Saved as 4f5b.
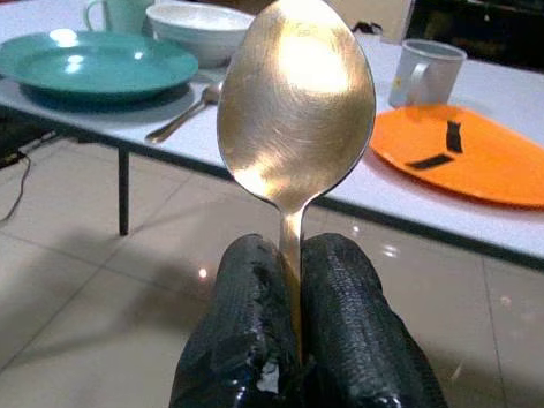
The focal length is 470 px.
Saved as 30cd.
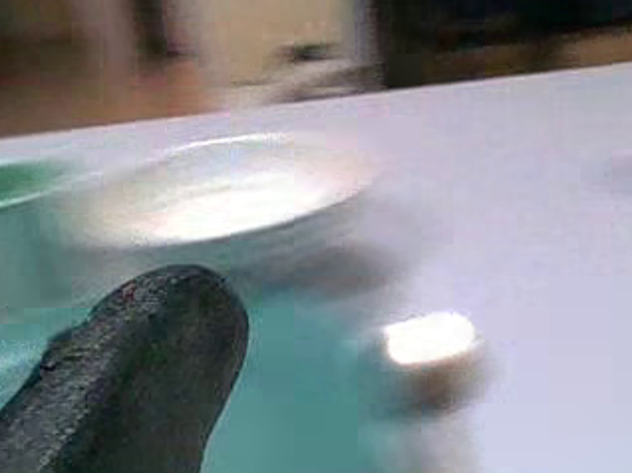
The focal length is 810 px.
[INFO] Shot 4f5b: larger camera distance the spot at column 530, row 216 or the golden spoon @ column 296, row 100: spot at column 530, row 216
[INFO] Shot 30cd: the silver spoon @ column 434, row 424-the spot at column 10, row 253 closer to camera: silver spoon @ column 434, row 424
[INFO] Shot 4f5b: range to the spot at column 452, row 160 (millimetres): 489
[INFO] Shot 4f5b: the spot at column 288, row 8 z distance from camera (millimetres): 130
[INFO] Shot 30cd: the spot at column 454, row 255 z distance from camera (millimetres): 486
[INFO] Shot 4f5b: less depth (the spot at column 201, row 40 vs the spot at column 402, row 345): spot at column 402, row 345
